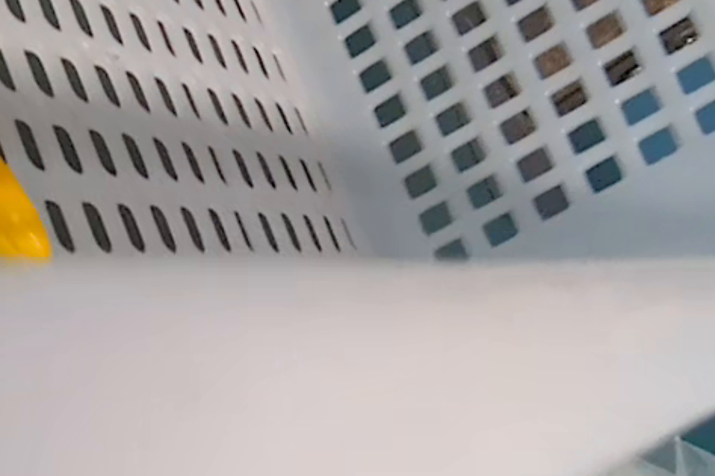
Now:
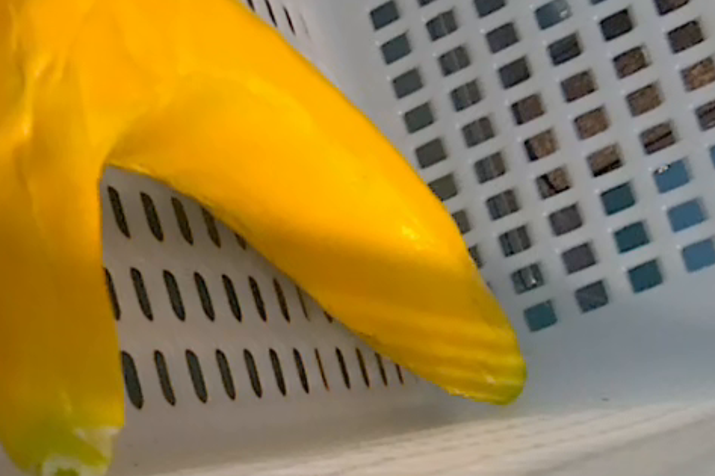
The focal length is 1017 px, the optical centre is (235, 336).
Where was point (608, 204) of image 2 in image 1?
[560, 106]
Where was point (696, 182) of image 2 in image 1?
[647, 71]
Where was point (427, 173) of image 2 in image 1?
[372, 96]
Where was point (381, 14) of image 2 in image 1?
out of view
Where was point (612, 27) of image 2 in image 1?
out of view
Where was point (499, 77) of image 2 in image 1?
out of view
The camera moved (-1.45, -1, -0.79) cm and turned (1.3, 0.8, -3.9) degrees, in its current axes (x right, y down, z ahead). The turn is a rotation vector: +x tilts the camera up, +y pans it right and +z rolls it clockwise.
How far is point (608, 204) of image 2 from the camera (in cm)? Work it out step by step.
In image 1: (560, 106)
Lens distortion: small, but non-square pixels can throw off triangulation
Estimated depth ~ 25.6 cm
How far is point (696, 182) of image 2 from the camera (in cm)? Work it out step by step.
In image 1: (647, 71)
Lens distortion: small, but non-square pixels can throw off triangulation
Estimated depth ~ 24.4 cm
